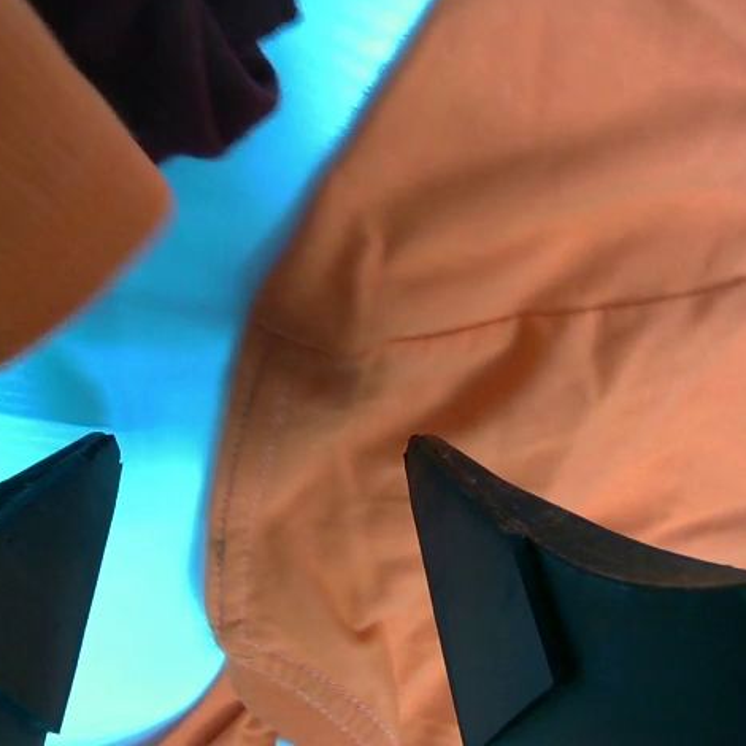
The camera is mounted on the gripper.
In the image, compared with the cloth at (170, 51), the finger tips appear lower.
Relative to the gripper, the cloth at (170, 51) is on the left.
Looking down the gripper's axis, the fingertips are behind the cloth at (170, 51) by 0.7 centimeters.
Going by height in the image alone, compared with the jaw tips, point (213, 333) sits higher.
